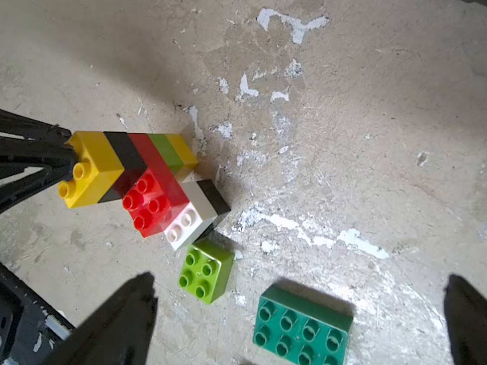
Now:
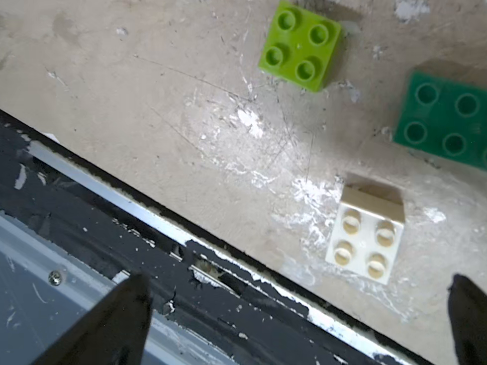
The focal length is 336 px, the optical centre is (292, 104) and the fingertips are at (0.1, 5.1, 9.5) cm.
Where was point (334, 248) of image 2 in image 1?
out of view
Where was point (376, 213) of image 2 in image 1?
out of view
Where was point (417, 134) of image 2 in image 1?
[261, 340]
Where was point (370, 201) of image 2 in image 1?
out of view
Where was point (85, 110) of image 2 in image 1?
[83, 295]
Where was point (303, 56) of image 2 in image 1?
[199, 282]
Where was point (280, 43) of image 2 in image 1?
[188, 270]
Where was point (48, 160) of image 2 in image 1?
[57, 330]
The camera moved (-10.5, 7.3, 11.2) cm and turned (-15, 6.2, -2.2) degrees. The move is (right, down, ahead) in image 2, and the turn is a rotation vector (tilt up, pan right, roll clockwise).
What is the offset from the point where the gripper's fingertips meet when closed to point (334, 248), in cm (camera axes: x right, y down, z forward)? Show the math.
Match in image 1: out of view, so can't triangulate
Estimated depth ≈ 16.2 cm
Right of the camera ≈ 2.0 cm
Down from the camera ≈ 6.5 cm
Offset = (right, down, depth) - fingertips = (2.0, 6.5, 16.2) - (0.1, 5.1, 9.5) = (1.9, 1.4, 6.7) cm
Between the fingers? no
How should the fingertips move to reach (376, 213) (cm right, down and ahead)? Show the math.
Match in image 1: out of view, so can't triangulate
Estimated depth ≈ 15.9 cm
Right of the camera ≈ 4.0 cm
Down from the camera ≈ 4.8 cm
Offset = (right, down, depth) - fingertips = (4.0, 4.8, 15.9) - (0.1, 5.1, 9.5) = (3.9, -0.3, 6.4) cm
Between the fingers? no
